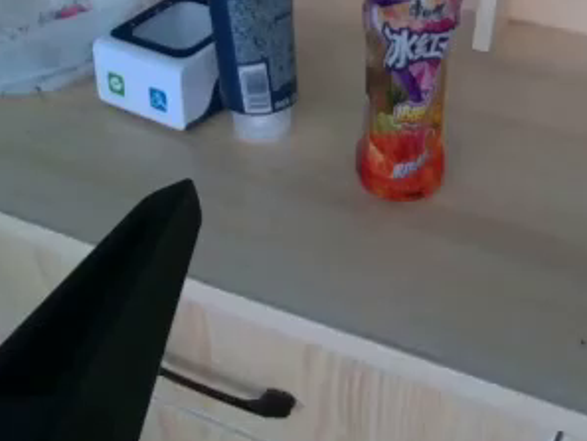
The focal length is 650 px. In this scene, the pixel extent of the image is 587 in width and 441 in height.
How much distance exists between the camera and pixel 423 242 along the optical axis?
17.29 inches

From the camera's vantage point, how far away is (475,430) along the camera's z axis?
0.361 m

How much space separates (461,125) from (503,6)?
0.599 ft

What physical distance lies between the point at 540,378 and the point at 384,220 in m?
0.157

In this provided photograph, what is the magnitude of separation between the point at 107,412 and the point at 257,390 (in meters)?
0.355

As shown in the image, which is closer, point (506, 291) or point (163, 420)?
point (506, 291)

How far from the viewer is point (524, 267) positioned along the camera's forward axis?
416 millimetres

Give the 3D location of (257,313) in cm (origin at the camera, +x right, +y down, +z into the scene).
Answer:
(-2.0, 5.6, 40.2)

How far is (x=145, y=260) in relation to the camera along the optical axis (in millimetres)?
102

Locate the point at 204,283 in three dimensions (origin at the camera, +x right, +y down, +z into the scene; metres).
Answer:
(-0.053, 0.039, 0.420)

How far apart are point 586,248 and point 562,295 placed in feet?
0.173

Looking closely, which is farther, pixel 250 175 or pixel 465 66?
pixel 465 66

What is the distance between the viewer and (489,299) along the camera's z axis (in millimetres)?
399

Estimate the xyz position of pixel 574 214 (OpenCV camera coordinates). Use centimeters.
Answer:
(20.7, -0.4, 45.5)

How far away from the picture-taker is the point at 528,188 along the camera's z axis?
0.476m

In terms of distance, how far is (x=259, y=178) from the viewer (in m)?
0.499

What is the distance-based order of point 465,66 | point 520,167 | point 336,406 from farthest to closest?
point 465,66 → point 520,167 → point 336,406

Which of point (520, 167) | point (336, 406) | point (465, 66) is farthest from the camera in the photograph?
point (465, 66)

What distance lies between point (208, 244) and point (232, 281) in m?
0.040

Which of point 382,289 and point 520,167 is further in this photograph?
point 520,167

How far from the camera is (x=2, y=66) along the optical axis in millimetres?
583

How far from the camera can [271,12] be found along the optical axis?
18.25 inches

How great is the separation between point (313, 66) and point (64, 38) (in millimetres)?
219
